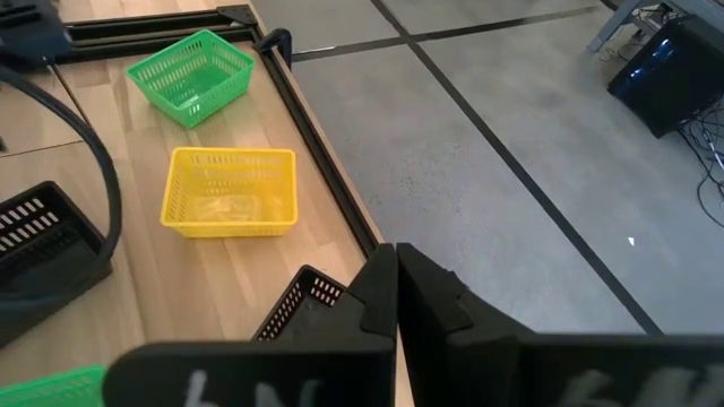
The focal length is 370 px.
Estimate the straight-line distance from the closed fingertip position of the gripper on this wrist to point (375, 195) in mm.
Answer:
1395

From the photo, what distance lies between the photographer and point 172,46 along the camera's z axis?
1.794 ft

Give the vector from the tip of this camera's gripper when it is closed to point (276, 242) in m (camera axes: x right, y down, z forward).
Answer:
(-0.123, 0.037, 0.363)

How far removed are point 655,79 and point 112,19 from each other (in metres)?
2.568

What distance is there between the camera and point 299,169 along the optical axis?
0.539 metres

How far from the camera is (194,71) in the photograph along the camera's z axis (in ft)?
1.955

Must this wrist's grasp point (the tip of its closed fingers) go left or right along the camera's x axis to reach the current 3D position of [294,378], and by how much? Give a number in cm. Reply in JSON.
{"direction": "left", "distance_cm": 1.7}

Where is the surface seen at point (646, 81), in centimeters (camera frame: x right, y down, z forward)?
(165.0, -68.3, 208.4)

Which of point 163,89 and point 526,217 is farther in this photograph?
point 526,217

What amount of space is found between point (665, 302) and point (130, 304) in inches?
75.71

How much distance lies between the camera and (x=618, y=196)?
178.2cm

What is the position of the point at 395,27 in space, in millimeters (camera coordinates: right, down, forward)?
(197, -1041, 2188)

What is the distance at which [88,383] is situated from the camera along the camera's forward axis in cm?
28.7

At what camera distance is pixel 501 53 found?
2.252 meters

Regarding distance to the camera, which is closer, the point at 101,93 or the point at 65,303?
the point at 65,303

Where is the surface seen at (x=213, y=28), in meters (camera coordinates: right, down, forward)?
(-0.267, -0.305, 0.643)

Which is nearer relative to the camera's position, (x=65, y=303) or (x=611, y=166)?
(x=65, y=303)

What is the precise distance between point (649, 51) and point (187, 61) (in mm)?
2490

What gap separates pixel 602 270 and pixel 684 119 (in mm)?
1150

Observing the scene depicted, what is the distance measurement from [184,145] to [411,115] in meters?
1.403

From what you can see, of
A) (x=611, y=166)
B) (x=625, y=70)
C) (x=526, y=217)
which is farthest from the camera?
(x=625, y=70)

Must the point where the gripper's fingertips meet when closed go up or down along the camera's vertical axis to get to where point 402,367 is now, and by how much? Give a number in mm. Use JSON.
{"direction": "down", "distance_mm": 177}

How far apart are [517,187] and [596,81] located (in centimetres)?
120.9

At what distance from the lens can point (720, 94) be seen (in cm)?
182.8

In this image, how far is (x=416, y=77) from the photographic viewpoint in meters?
1.962

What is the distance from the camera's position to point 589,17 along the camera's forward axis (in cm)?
274.8

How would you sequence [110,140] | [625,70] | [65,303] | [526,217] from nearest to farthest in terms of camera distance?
[65,303]
[110,140]
[526,217]
[625,70]
